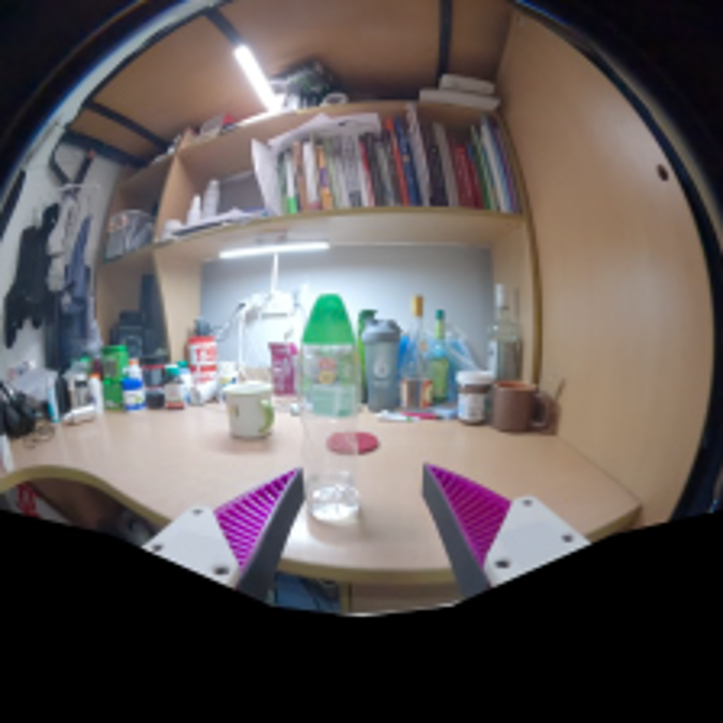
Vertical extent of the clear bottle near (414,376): 19.6 centimetres.
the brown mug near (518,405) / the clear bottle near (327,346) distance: 41.7 centimetres.
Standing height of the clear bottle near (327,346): 21.5 centimetres.
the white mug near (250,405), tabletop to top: 8.9 centimetres.
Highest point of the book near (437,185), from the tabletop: 71.0 centimetres.
